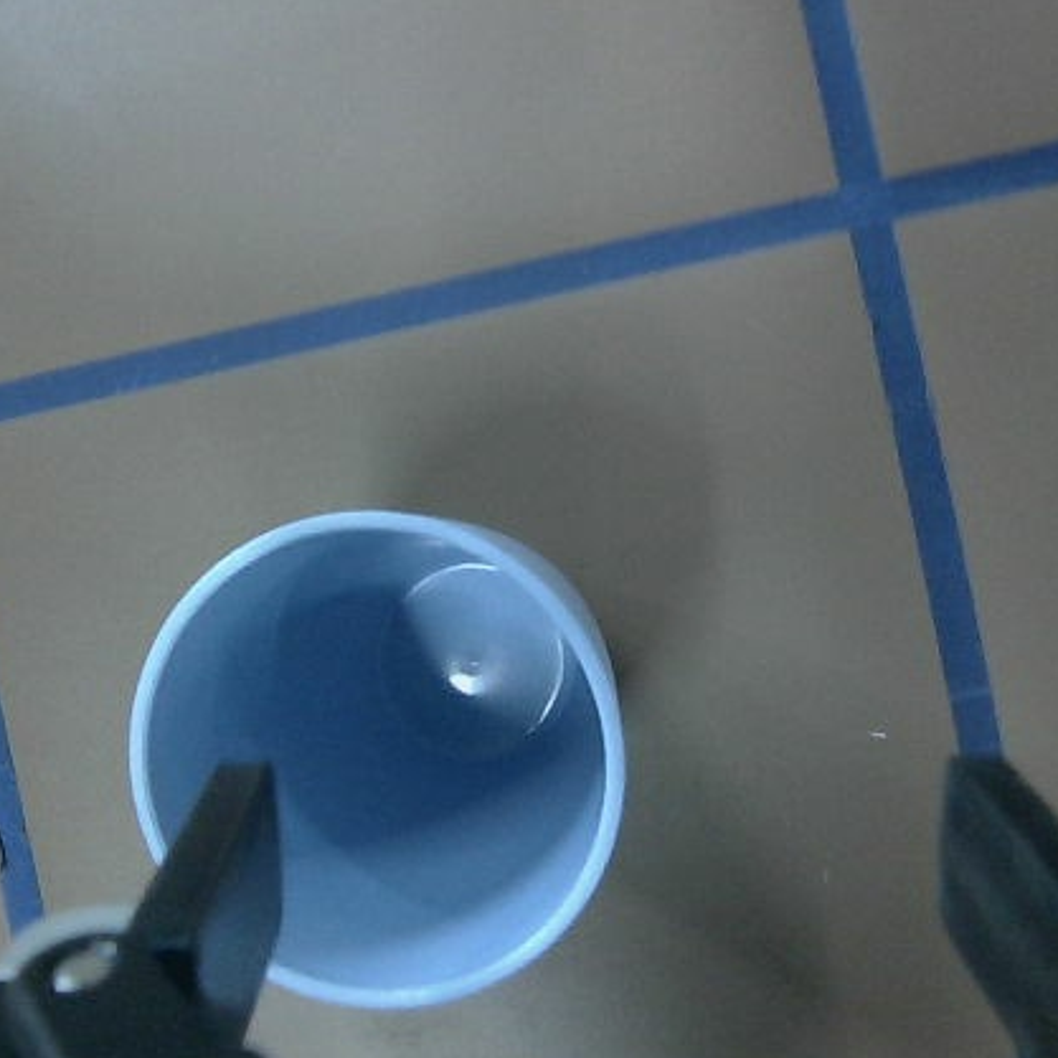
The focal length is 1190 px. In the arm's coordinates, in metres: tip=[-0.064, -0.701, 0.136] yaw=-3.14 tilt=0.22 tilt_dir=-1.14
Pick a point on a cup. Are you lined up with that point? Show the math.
Cup: pixel (409, 663)
Where the gripper would land: (633, 673)
Gap right in the image ≈ -0.053 m
Gap up in the image ≈ 0.002 m
Image right, in the arm's axes = (cos(yaw), sin(yaw)) = (cos(-3.14), sin(-3.14)) = (-1.000, -0.002)
Image up, in the arm's axes = (-sin(yaw), cos(yaw)) = (0.002, -1.000)
Move = gap right * image right + gap up * image up = -0.053 * (-1.000, -0.002) + 0.002 * (0.002, -1.000) = (0.053, -0.002) m
New position = tip + move = (-0.064, -0.701) + (0.053, -0.002) = (-0.011, -0.703) m
Distance to move = sqrt(0.053^2 + (-0.002)^2) = 0.053 m
Lined up (within 0.02 m)? 0.053 >= 0.02, so no
